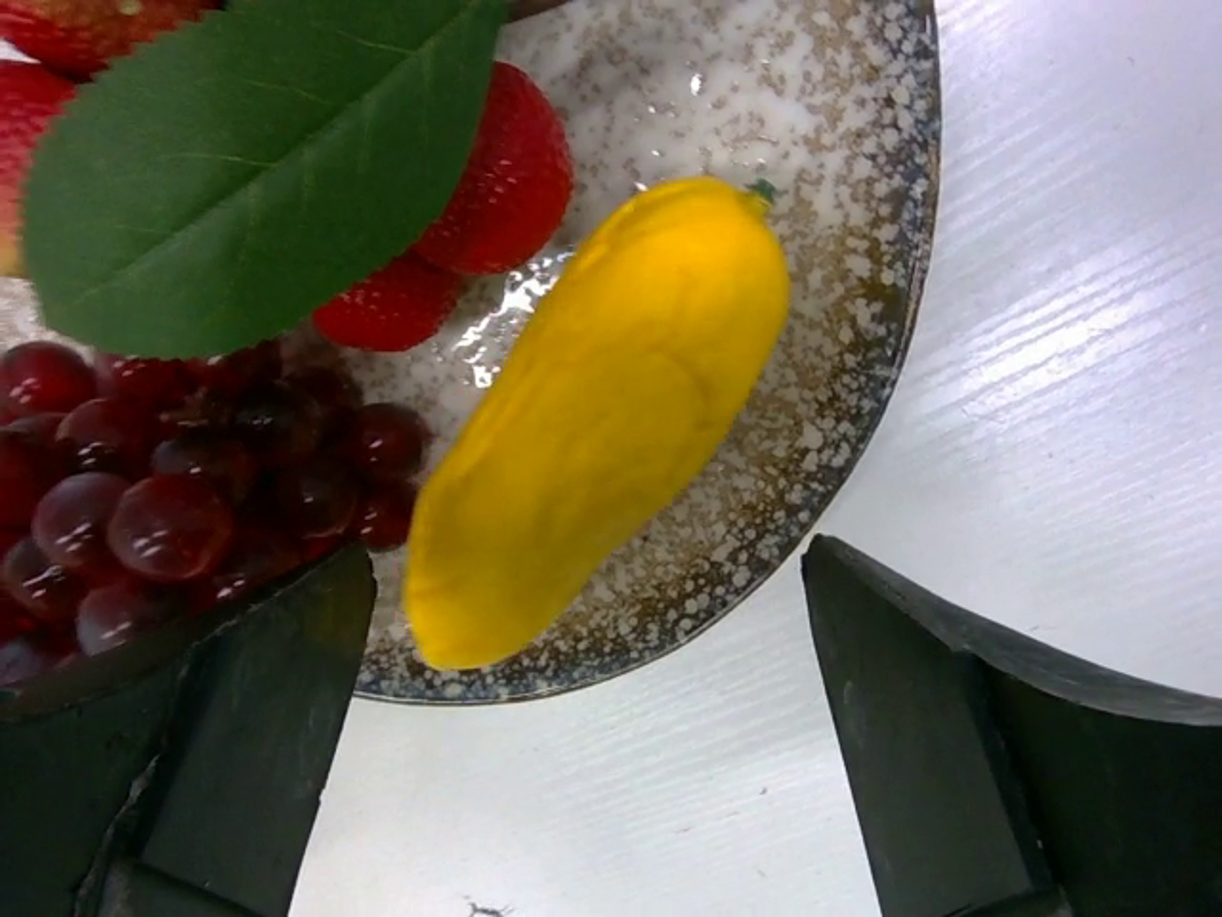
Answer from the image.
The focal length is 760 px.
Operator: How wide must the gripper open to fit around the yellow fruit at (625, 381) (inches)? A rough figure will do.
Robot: Approximately 2 inches.
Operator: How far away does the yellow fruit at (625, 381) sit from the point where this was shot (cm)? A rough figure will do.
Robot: Approximately 15 centimetres.
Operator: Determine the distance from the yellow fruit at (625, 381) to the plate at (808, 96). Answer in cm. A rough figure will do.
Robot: Approximately 7 centimetres.
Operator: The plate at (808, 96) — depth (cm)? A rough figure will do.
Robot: Approximately 16 centimetres.
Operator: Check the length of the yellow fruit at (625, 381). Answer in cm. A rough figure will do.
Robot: Approximately 12 centimetres.
